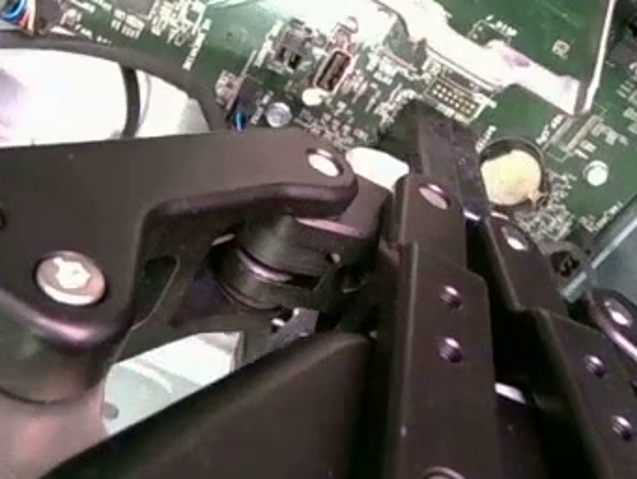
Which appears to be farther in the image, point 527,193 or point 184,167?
point 527,193

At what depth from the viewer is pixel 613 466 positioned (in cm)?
7.9

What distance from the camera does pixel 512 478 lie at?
0.272ft

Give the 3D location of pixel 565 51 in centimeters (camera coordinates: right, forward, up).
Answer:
(7.1, 20.7, 5.4)

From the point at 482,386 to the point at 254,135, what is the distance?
55mm

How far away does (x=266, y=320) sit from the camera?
0.378ft

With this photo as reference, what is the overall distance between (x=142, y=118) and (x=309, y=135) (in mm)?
142

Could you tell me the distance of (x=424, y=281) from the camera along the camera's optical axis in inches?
3.84

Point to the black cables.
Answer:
(133,83)

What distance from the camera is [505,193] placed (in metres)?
0.231

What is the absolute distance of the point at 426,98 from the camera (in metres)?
0.222

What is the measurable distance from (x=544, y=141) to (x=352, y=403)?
0.165 metres

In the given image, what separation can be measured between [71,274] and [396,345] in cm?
3.6

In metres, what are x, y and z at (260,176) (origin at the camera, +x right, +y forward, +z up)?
(-0.008, 0.108, 0.009)

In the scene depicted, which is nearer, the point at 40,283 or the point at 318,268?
the point at 40,283

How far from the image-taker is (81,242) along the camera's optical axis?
8.1 cm

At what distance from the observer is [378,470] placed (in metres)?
0.068

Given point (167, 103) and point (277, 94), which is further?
point (167, 103)
